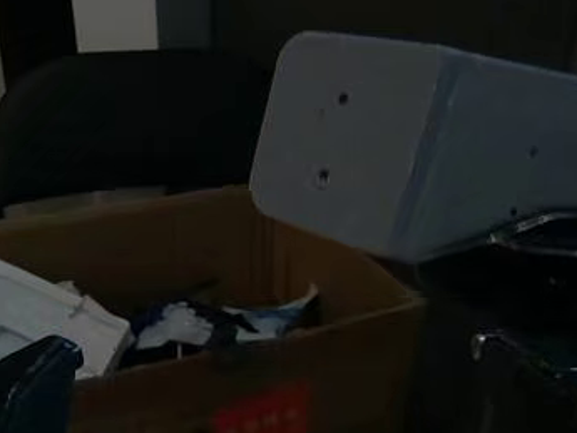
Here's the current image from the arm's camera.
Point <499, 189>: less than 30 centimeters from camera?
=> Yes.
Point <395, 157>: less than 7.7 centimeters from camera?
=> No.
Point <362, 124>: less than 32 centimeters from camera?
=> Yes.
Point <159, 286>: less than 40 centimeters from camera?
=> No.
Point <0, 258>: less than 30 centimeters from camera?
=> No.
Point <20, 333>: less than 140 centimeters from camera?
=> Yes.
